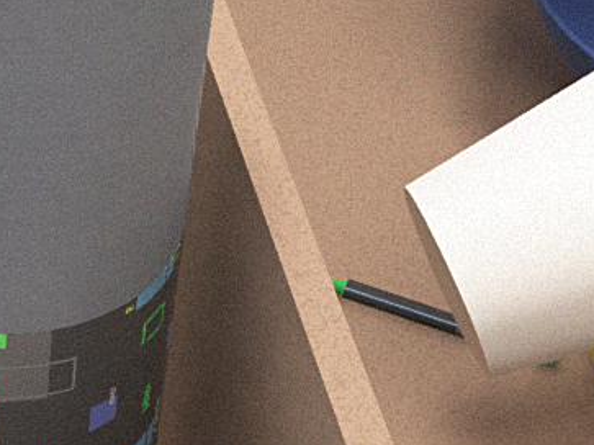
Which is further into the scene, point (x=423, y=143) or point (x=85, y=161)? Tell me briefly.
The farther one is point (x=423, y=143).
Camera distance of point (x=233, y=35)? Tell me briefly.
Approximately 18.2 inches.
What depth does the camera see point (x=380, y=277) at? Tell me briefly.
About 25.4 inches from the camera.
